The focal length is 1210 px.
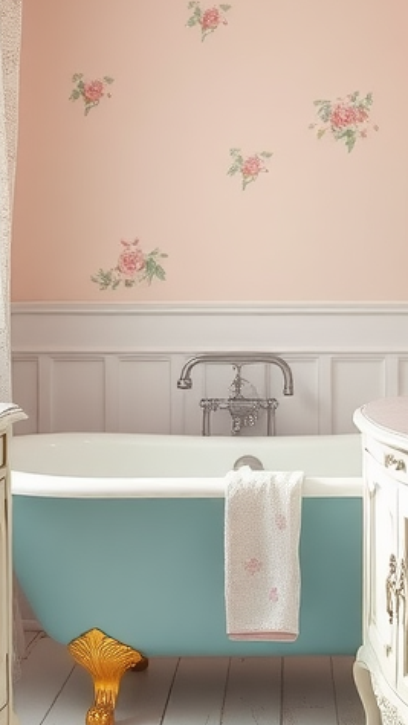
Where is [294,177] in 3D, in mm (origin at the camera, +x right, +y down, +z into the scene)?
(289, -590, 3875)

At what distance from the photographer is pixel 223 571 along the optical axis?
3.03 meters

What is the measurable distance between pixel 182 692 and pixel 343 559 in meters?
0.64

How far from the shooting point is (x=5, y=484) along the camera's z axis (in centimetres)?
245

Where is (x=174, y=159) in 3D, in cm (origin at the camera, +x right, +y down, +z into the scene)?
(-9, -65, 391)

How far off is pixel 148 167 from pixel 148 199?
0.33ft

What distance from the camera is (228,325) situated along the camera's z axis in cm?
391

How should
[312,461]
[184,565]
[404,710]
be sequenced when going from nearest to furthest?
1. [404,710]
2. [184,565]
3. [312,461]

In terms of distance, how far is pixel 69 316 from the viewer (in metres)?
3.94

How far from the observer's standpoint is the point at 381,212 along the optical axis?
3864mm

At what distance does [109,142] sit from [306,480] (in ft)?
4.75

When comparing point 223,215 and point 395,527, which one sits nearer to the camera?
point 395,527

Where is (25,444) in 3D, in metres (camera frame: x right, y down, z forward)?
(-0.53, 0.25, 3.65)

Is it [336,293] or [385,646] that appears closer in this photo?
[385,646]

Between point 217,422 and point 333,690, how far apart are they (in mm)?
986

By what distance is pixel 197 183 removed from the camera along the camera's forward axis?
3.90m

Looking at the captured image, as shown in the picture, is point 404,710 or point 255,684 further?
point 255,684

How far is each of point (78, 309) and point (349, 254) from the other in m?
0.89

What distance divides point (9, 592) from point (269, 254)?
5.68ft

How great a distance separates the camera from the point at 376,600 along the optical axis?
2668 mm

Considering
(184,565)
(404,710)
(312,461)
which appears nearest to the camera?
(404,710)

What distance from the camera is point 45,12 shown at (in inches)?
155

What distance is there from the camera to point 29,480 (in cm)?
308
